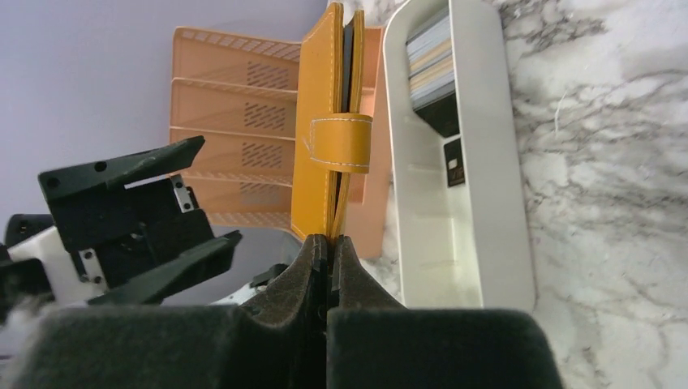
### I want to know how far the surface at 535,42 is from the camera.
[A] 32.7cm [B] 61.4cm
A

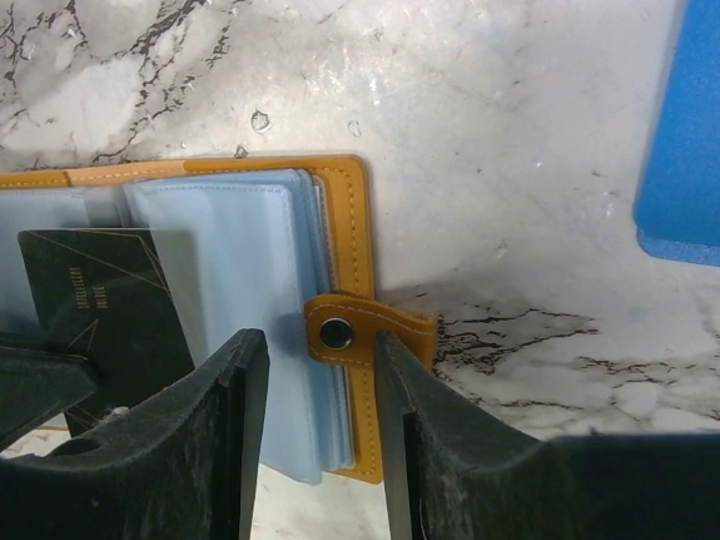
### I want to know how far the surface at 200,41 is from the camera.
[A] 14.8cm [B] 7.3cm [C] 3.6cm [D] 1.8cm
A

